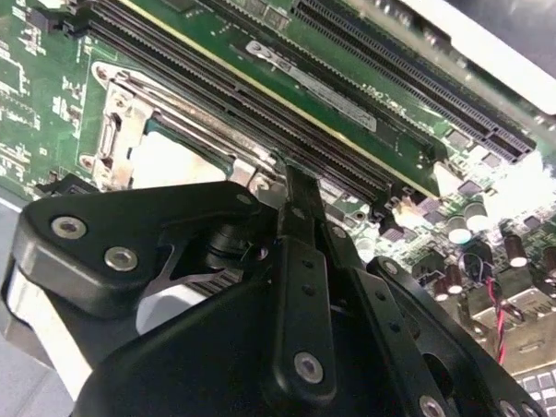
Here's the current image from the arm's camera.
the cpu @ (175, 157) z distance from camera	6 inches
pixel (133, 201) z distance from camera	3 inches
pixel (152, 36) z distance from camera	5 inches
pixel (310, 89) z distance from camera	5 inches
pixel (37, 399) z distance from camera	7 inches
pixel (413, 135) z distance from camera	5 inches
